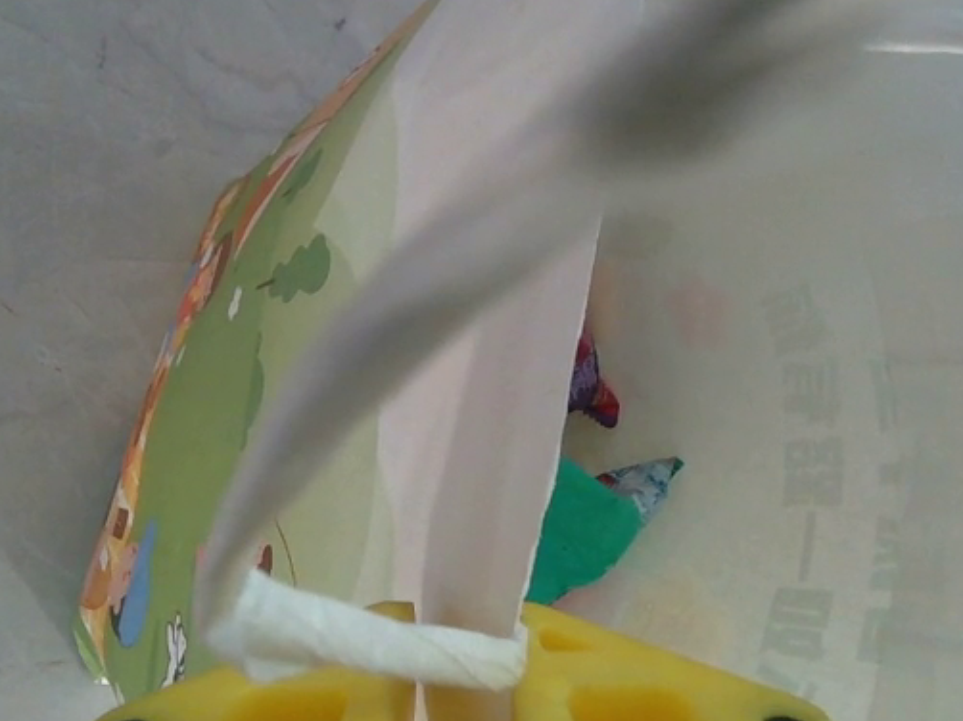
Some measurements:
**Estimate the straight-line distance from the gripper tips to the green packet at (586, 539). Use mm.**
172 mm

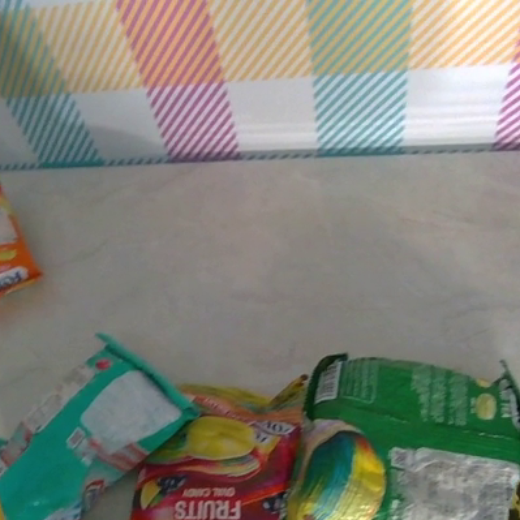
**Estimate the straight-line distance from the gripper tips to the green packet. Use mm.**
246 mm

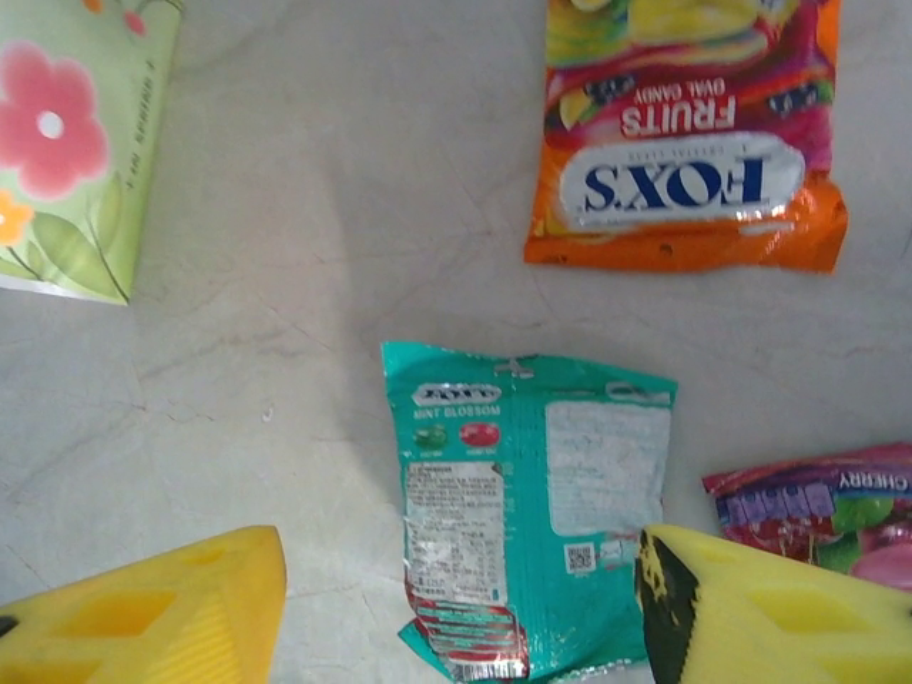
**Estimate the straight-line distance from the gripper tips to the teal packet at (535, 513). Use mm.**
146 mm

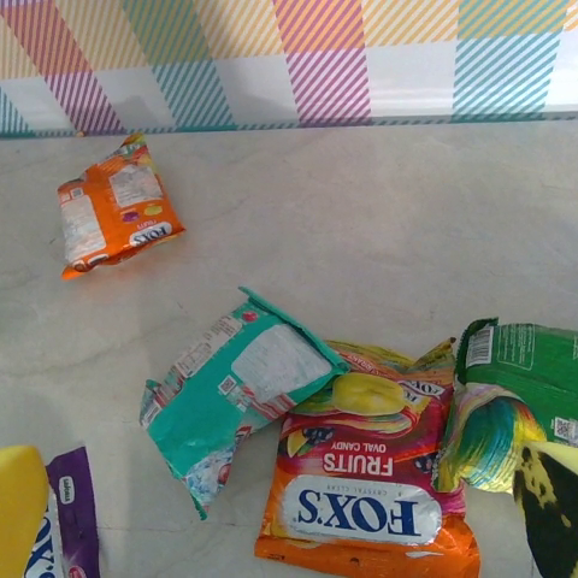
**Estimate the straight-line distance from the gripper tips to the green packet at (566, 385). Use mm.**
264 mm

